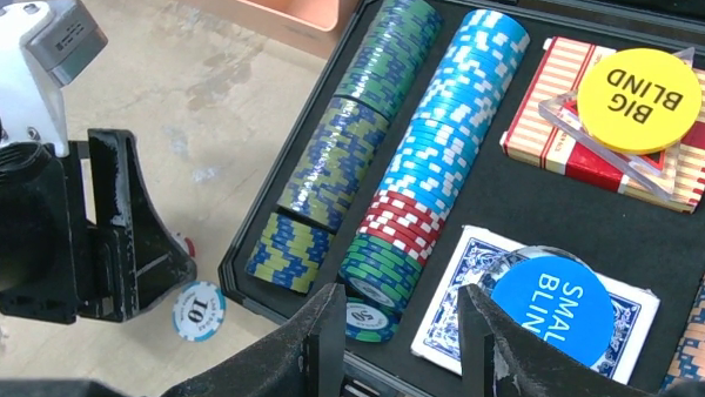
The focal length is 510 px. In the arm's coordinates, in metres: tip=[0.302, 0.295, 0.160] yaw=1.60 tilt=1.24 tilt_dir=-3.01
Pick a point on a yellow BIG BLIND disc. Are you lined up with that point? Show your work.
Yellow BIG BLIND disc: at (640, 87)
Going straight down, the gripper lands at: (462, 339)
Offset right in the picture ~ 0.087 m
Offset up in the picture ~ 0.101 m
Picture right, in the arm's axes = (cos(yaw), sin(yaw)) = (cos(1.60), sin(1.60)) = (-0.029, 1.000)
Picture up, in the arm's axes = (-sin(yaw), cos(yaw)) = (-1.000, -0.029)
Move = offset right * picture right + offset up * picture up = 0.087 * (-0.029, 1.000) + 0.101 * (-1.000, -0.029) = (-0.104, 0.084) m
New position = tip + move = (0.302, 0.295) + (-0.104, 0.084) = (0.198, 0.379) m
Distance to move = sqrt((-0.104)**2 + 0.084**2) = 0.134 m
Lined up (within 0.02 m)? 0.134 >= 0.02, so no
